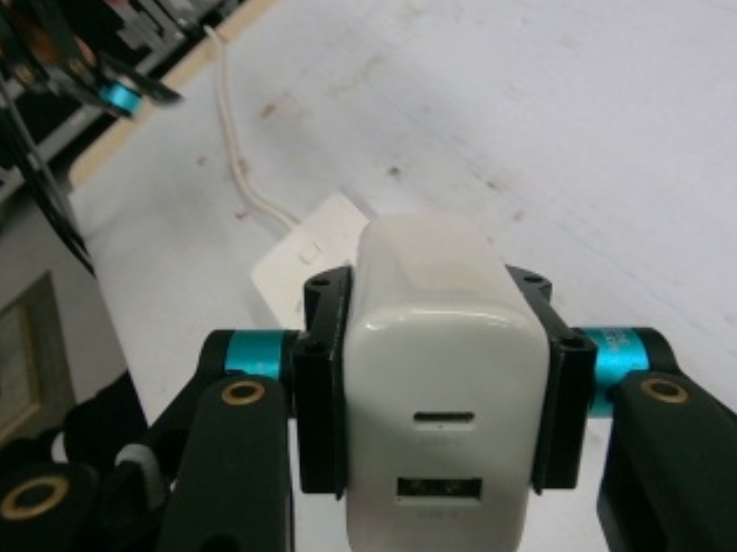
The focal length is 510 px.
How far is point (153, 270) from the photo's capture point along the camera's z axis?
44.4 centimetres

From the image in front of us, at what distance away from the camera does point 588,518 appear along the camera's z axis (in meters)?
0.23

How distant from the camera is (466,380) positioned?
0.07 metres

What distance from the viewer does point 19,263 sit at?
76.26 inches

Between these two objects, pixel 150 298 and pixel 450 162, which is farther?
pixel 150 298

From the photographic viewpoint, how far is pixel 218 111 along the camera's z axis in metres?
0.51

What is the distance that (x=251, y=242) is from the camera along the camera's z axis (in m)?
0.41

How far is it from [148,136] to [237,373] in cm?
53.3

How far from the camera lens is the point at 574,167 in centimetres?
31.8

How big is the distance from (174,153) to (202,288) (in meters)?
0.18

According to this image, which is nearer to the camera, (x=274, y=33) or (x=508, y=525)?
(x=508, y=525)

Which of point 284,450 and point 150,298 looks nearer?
point 284,450

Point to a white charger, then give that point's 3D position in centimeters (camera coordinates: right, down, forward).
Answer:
(441, 384), at (1.0, 1.5, 7.2)

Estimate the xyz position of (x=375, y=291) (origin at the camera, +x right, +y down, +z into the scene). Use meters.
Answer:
(0.001, 0.002, 0.076)

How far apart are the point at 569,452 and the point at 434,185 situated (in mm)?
292

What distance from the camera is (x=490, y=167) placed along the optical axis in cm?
34.4

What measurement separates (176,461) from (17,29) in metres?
0.26

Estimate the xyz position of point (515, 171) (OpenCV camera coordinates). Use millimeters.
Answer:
(97, -68, 334)
